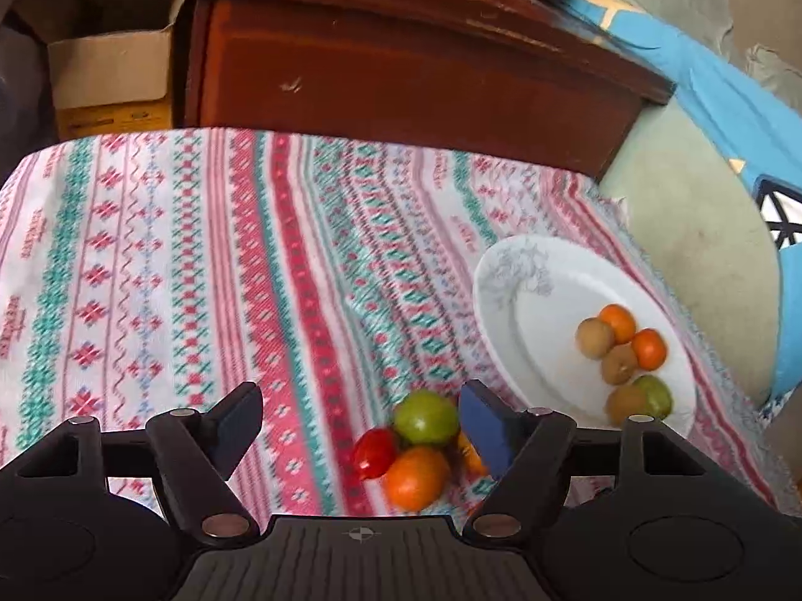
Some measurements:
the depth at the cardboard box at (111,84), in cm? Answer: Estimated at 37.0 cm.
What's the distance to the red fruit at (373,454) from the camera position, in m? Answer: Looks like 0.201 m.
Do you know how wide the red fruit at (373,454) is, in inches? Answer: Probably around 0.8 in.
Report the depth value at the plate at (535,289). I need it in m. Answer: It's 0.334 m away.
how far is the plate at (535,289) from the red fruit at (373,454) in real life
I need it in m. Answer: Looks like 0.196 m.
